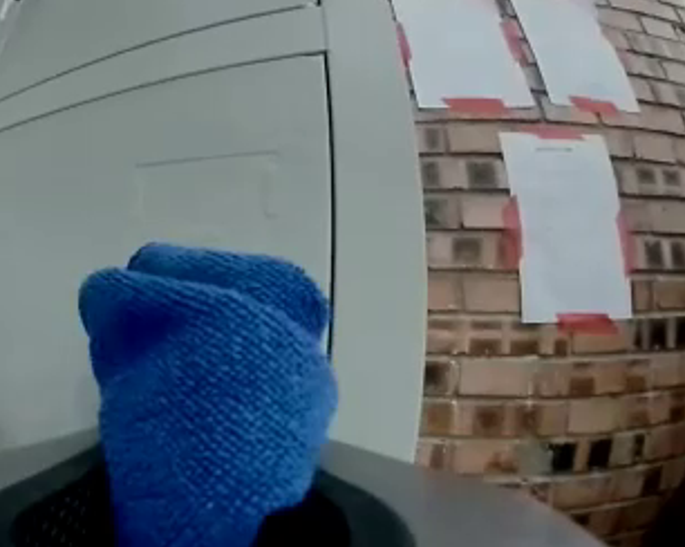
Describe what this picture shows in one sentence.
A bunched-up blue cloth is held in front of a pale panelled door, next to a brick wall with white sheets of paper taped to it.
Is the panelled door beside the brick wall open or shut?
Shut
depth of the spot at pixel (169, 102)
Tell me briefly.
The camera is separated from the spot at pixel (169, 102) by 13.1 centimetres.
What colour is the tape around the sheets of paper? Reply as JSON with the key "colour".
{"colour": "red"}
